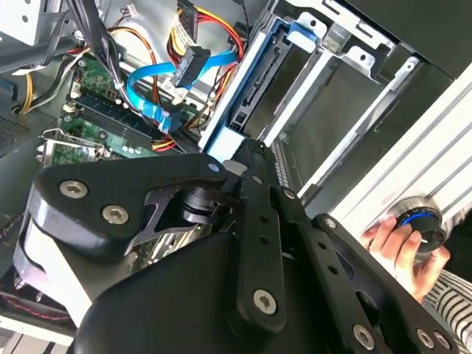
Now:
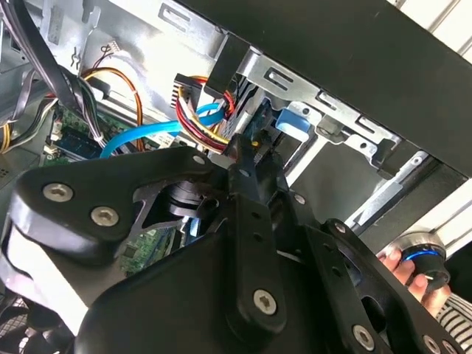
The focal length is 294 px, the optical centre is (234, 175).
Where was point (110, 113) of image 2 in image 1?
[125, 73]
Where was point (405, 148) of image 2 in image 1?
[399, 53]
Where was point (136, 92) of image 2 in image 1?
[151, 51]
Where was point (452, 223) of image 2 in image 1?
[447, 187]
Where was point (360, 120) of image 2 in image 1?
[360, 25]
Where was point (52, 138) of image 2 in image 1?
[72, 95]
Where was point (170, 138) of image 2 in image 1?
[184, 91]
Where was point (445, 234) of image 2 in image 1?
[440, 199]
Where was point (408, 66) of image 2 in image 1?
out of view
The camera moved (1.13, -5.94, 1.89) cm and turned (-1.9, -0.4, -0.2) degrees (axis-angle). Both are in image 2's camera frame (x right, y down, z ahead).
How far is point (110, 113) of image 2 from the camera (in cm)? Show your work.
Same point in image 1: (125, 73)
Lens distortion: small
With the camera's turn undone = (125, 73) rotated by (1.9, 0.4, 0.2) degrees = (126, 62)
Parallax in y = 62 - 113 = -51 px
Pixels from centre = 62 - 175 = -113 px
Depth = (focal length * move down - pixels from centre * move ahead) / parallax = (294 * (-5.94) - (-113) * 1.89) / (-51) = (-1746.36 - (-213.57)) / (-51) = -1532.79 / (-51) = 30.1 cm
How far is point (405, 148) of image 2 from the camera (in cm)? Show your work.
Same point in image 1: (399, 53)
Lens distortion: small
With the camera's turn undone = (399, 53) rotated by (1.9, 0.4, 0.2) degrees = (405, 41)
Parallax in y = 41 - 148 = -107 px
Pixels from centre = 41 - 175 = -134 px
Depth = (focal length * move down - pixels from centre * move ahead) / parallax = (294 * (-5.94) - (-134) * 1.89) / (-107) = (-1746.36 - (-253.26)) / (-107) = -1493.1 / (-107) = 14.0 cm
